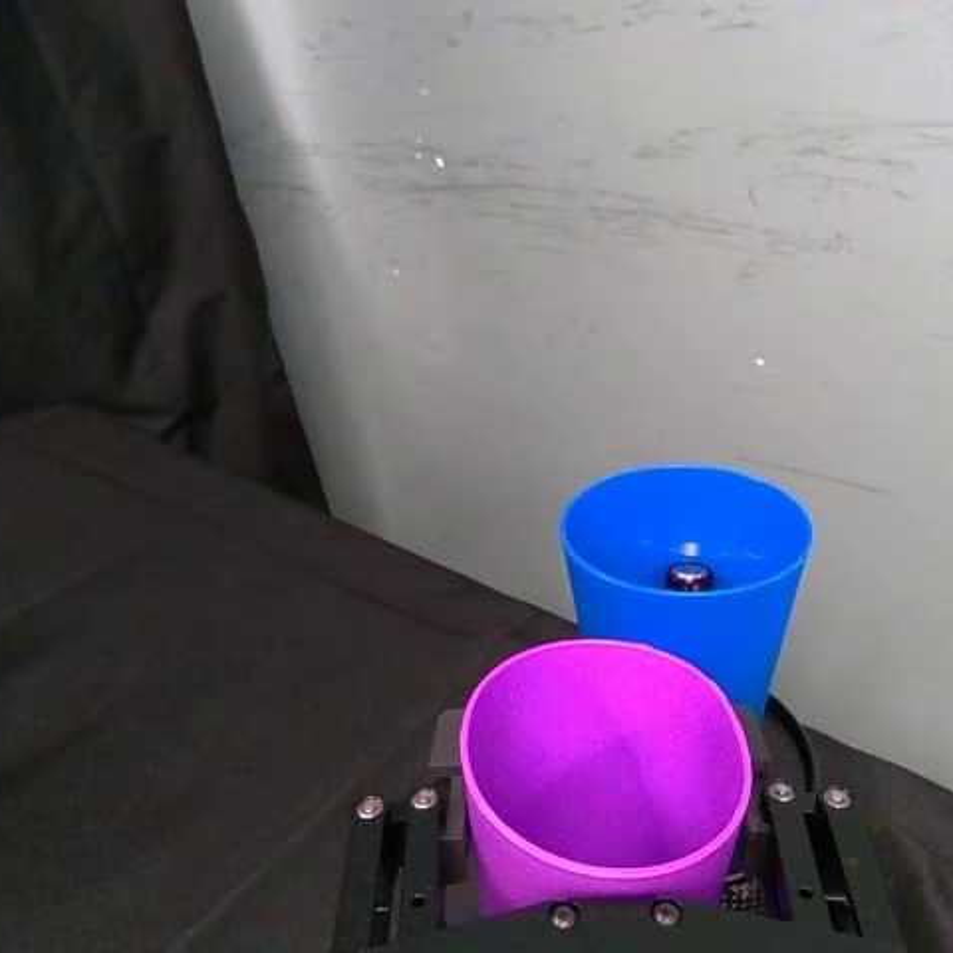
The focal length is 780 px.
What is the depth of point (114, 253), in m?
0.74
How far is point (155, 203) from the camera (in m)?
0.76
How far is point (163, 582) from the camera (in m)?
0.49
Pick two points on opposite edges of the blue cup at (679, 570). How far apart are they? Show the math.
Real span ≈ 6.2 cm
Edge pixels: (561, 530), (790, 607)
Apparent span = √((790 - 561)² + (607 - 530)²) = 242 px
